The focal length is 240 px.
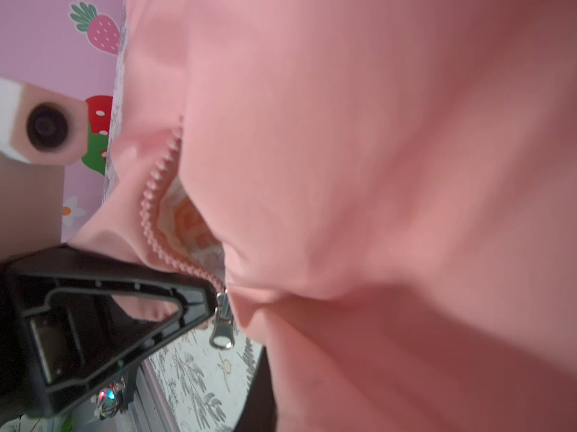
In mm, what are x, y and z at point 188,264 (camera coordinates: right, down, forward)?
(-45, 20, 108)

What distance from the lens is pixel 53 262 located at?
99mm

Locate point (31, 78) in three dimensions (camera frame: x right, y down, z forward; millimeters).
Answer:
(-476, -239, 429)

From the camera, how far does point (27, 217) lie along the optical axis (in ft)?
0.369

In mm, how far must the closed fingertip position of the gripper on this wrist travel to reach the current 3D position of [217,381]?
99

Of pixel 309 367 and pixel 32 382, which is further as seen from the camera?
pixel 32 382

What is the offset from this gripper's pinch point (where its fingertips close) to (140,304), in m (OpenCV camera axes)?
(-0.064, -0.011, 0.014)

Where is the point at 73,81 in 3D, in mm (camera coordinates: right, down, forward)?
(-432, -253, 468)

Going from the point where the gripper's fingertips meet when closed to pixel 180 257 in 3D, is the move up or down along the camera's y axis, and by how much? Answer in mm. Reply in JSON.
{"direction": "up", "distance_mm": 32}

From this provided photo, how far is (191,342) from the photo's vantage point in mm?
193

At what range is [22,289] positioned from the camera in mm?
92

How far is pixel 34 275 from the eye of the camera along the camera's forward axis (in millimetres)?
93

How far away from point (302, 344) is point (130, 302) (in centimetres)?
8.4

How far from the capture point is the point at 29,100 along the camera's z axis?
98 mm

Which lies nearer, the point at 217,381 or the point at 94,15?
the point at 217,381

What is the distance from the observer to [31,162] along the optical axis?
104mm

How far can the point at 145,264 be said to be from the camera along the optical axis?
10.5cm

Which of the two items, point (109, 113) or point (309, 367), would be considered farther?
point (109, 113)

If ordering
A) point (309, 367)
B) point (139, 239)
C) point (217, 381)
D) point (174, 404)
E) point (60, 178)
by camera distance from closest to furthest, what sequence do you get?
1. point (309, 367)
2. point (139, 239)
3. point (60, 178)
4. point (217, 381)
5. point (174, 404)

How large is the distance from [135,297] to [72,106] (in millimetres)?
92

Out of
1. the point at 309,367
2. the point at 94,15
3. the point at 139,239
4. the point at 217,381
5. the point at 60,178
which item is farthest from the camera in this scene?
the point at 94,15

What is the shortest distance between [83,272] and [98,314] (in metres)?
0.028

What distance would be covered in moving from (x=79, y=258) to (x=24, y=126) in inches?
2.25

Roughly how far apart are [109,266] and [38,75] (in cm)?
57.8

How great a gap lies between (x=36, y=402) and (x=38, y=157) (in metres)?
0.097

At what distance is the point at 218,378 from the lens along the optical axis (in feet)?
0.537

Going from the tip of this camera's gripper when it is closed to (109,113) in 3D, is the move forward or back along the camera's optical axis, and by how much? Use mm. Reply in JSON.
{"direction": "forward", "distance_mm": 423}
